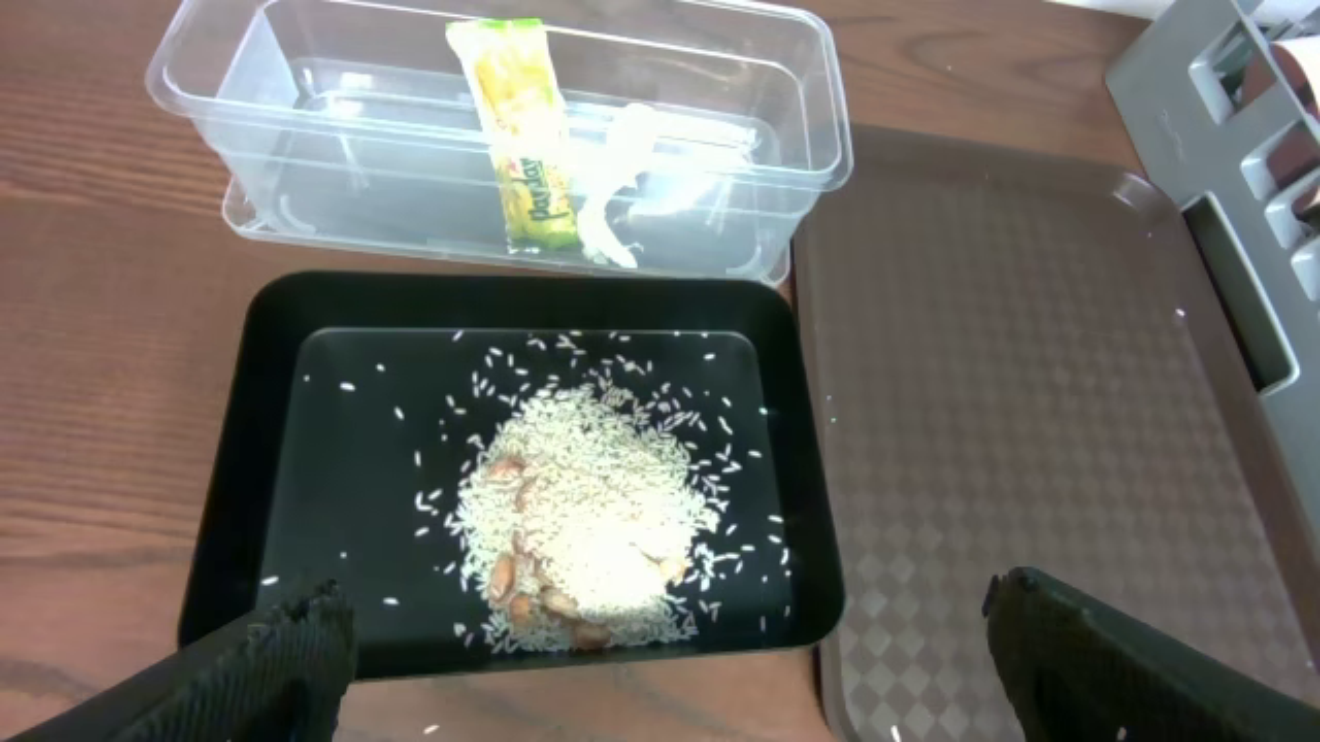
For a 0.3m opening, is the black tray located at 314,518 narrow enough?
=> yep
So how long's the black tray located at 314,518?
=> approximately 0.276m
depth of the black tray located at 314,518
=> approximately 0.313m
